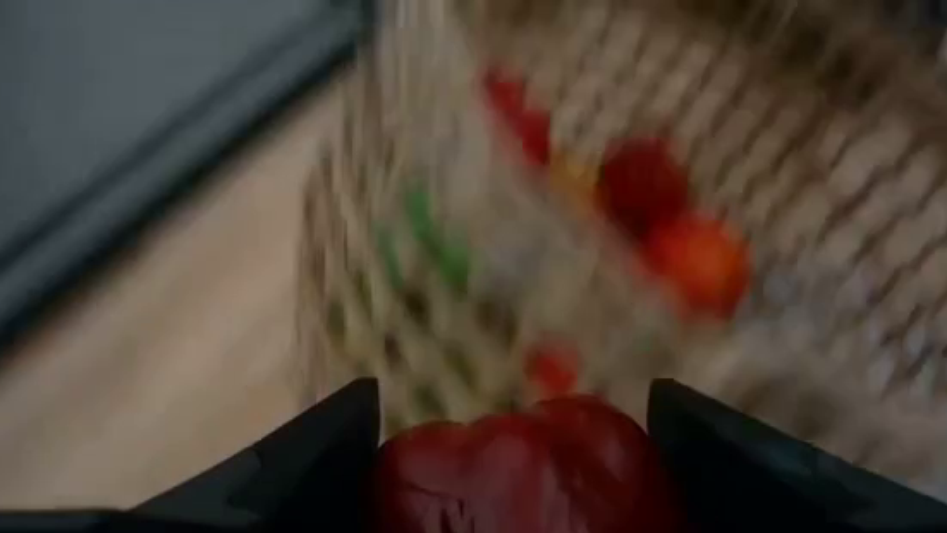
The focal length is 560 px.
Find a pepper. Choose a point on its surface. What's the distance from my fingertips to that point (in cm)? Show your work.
Where the fingertips would meet: at (522, 412), depth ≈ 11.0 cm
Pepper: at (530, 523), depth ≈ 7.8 cm
Ahead = object depth - fingertip depth = 7.8 - 11.0 = -3.2 cm
Right of the fingertips ≈ -0.2 cm
Down from the fingertips ≈ 1.0 cm
Straight-line distance = sqrt(ahead^2 + right^2 + down^2) = sqrt((-3.2)^2 + (-0.2)^2 + 1.0^2) = 3.4 cm
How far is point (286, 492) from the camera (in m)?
0.065
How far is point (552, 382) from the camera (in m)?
0.179
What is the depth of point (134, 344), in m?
0.385
